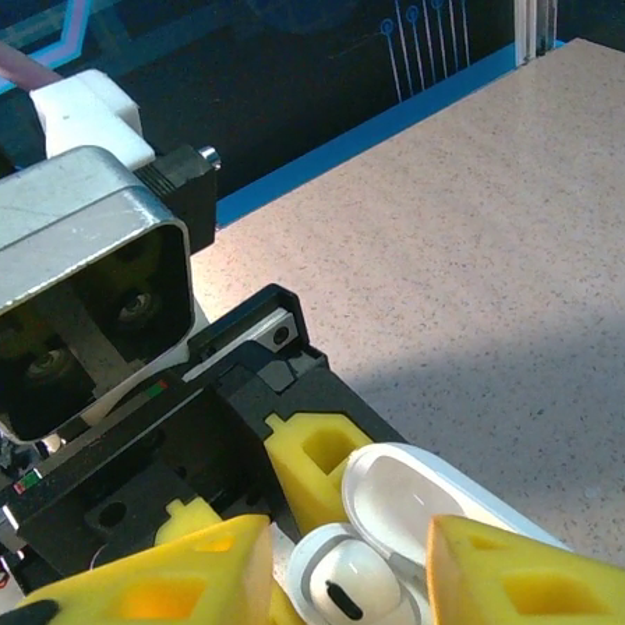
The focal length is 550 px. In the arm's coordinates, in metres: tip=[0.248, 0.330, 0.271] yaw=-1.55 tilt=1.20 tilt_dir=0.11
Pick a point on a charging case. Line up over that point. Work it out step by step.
Charging case: at (396, 484)
Spot straight below the gripper: (366, 571)
Gap right in the picture: about 0.007 m
Gap up in the picture: about 0.015 m
Picture right, in the arm's axes = (cos(yaw), sin(yaw)) = (cos(-1.55), sin(-1.55)) = (0.021, -1.000)
Picture up, in the arm's axes = (-sin(yaw), cos(yaw)) = (1.000, 0.021)
Move = gap right * picture right + gap up * picture up = 0.007 * (0.021, -1.000) + 0.015 * (1.000, 0.021) = (0.015, -0.007) m
New position = tip + move = (0.248, 0.330) + (0.015, -0.007) = (0.263, 0.323) m
Distance to move = sqrt(0.015^2 + (-0.007)^2) = 0.017 m
Lined up before the move (within 0.02 m)? 0.017 < 0.02, so yes
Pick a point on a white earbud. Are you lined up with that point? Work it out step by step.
White earbud: at (359, 593)
Spot straight below the gripper: (366, 571)
Gap right in the picture: about -0.002 m
Gap up in the picture: about -0.004 m
Picture right, in the arm's axes = (cos(yaw), sin(yaw)) = (cos(-1.55), sin(-1.55)) = (0.021, -1.000)
Picture up, in the arm's axes = (-sin(yaw), cos(yaw)) = (1.000, 0.021)
Move = gap right * picture right + gap up * picture up = -0.002 * (0.021, -1.000) + (-0.004) * (1.000, 0.021) = (-0.004, 0.002) m
New position = tip + move = (0.248, 0.330) + (-0.004, 0.002) = (0.244, 0.332) m
Distance to move = sqrt((-0.004)^2 + 0.002^2) = 0.004 m
Lined up (within 0.02 m)? 0.004 < 0.02, so yes
